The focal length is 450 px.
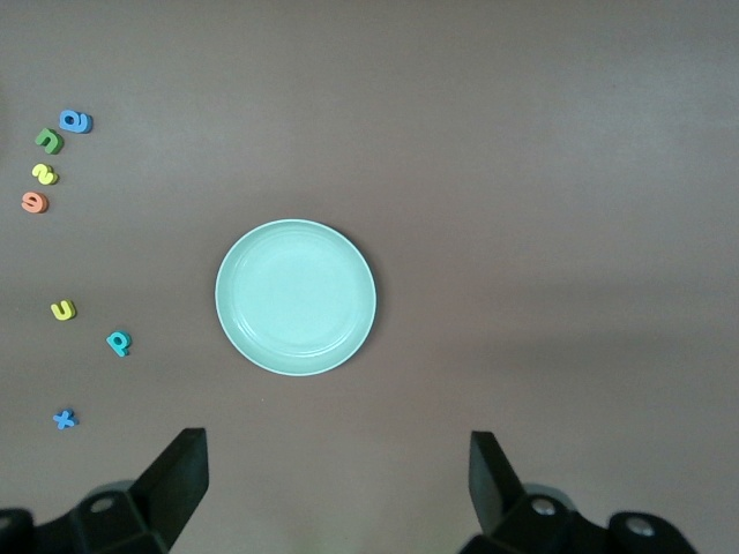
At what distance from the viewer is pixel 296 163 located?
54.1 cm

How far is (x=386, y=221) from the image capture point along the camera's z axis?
55.1cm

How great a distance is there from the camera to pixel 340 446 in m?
0.613

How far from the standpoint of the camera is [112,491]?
0.110 meters

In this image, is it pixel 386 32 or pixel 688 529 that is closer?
pixel 386 32

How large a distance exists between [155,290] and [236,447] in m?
0.242

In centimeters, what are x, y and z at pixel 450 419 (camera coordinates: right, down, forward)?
(10.5, 18.9, 59.9)

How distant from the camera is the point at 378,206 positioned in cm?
54.8

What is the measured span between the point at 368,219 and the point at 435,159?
108 mm

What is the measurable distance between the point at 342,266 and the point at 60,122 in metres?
0.380

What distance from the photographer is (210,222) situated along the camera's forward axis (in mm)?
559

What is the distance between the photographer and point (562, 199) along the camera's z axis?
53.9cm

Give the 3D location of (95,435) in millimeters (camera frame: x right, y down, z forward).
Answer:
(-390, 221, 623)

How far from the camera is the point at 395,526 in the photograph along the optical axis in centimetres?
63.5

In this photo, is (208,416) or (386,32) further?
(208,416)

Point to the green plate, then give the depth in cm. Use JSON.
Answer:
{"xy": [295, 297], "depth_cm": 56.7}

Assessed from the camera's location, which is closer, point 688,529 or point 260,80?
point 260,80

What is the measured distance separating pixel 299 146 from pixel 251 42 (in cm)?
12.9
